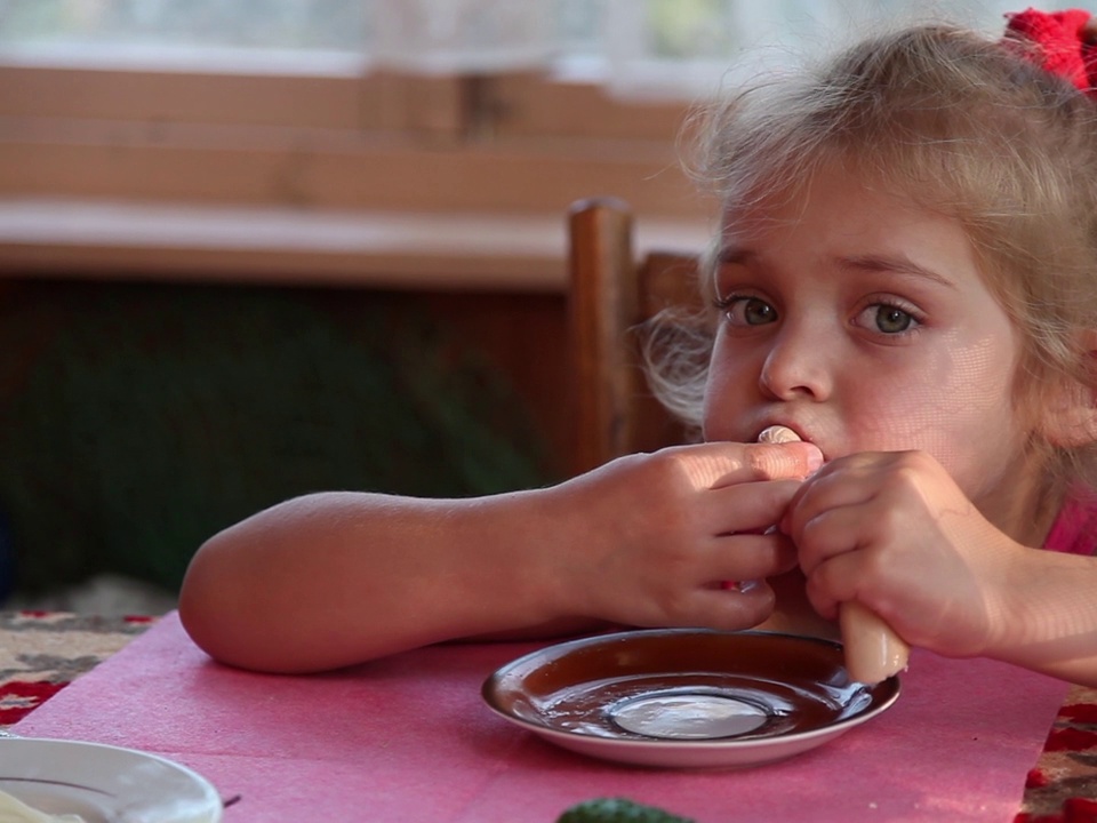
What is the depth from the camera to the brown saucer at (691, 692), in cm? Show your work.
Edges: (481, 694), (901, 694)
True size across the line of sight ≈ 16.8 cm
Size in pixels = 901 - 481 = 420 px
Focal length ≈ 3700 px
Depth = focal length · true size / size in pixels = 3700 · 16.8 / 420 = 148.0 cm
